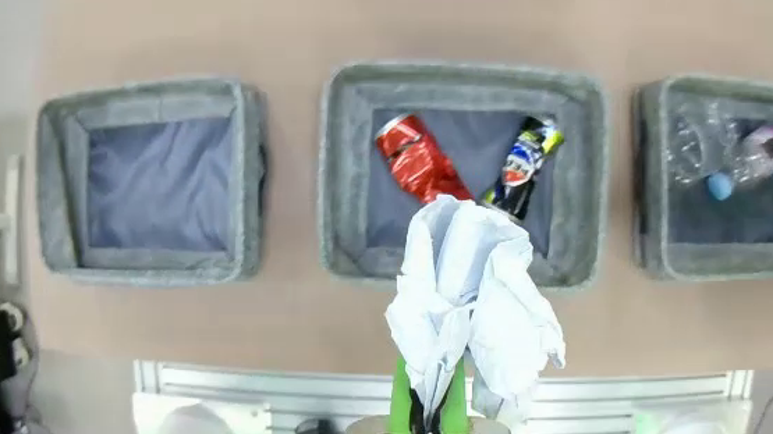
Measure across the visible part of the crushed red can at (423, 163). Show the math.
Real span ≈ 5.6 cm
Edges: (397, 183), (440, 152)
Apparent span = √((440 - 397)² + (183 - 152)²) = 53 px
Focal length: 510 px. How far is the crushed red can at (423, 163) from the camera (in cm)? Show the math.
Distance = focal length · real span / apparent span = 510 · 5.6 / 53 = 53.9 cm
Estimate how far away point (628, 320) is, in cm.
57.4
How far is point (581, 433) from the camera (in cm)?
74.5
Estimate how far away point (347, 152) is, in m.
0.551
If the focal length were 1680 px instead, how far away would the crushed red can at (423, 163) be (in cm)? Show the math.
Distance = focal length · real span / apparent span = 1680 · 5.6 / 53 = 177.5 cm
